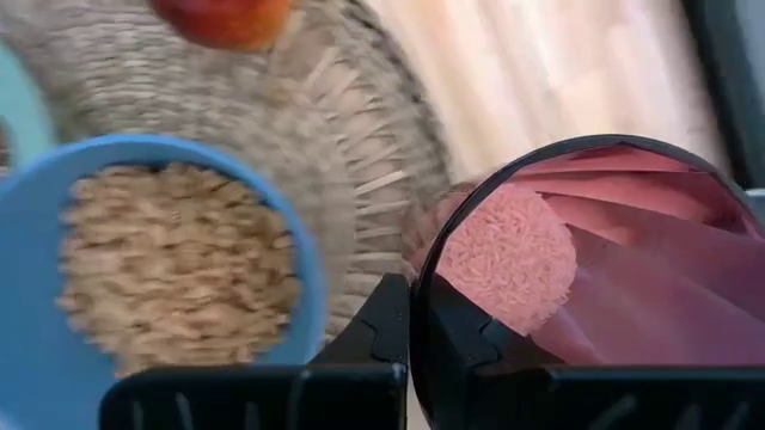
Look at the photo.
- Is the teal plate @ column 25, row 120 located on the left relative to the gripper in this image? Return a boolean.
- true
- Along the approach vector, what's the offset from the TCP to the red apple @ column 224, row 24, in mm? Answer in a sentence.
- The gripper's remaining advance to be level with the red apple @ column 224, row 24 is 91 millimeters.
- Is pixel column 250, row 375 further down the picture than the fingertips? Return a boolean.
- True.
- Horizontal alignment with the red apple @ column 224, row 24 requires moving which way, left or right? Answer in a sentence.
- For alignment with the red apple @ column 224, row 24, the direction of travel is left.
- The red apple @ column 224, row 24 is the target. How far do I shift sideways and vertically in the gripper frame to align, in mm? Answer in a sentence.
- The alignment correction needed for the red apple @ column 224, row 24 in the gripper frame is 78 millimeters left and 75 millimeters up.
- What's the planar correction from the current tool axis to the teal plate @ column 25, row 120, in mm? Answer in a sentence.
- Aligning the claw with the teal plate @ column 25, row 120 in the gripper frame takes 194 millimeters left and 33 millimeters up.
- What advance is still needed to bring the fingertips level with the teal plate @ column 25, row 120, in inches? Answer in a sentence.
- The teal plate @ column 25, row 120 lies ahead of the gripper tips, along the gripper axis, by 4.3 inches.
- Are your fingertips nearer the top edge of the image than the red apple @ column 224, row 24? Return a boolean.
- False.
